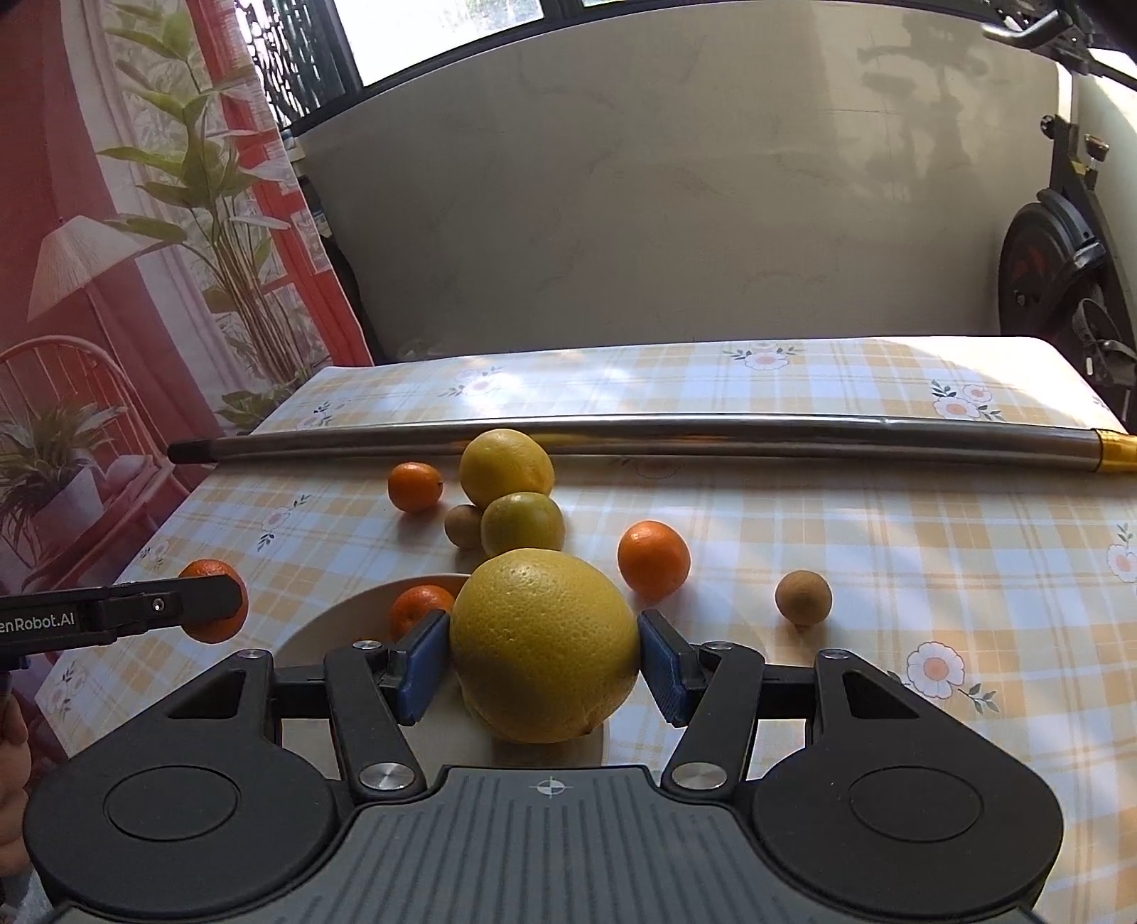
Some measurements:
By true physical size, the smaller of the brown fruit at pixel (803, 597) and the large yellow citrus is the brown fruit.
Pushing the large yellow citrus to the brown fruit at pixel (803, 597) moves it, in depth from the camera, farther
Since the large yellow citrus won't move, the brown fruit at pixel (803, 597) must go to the left in the image to meet it.
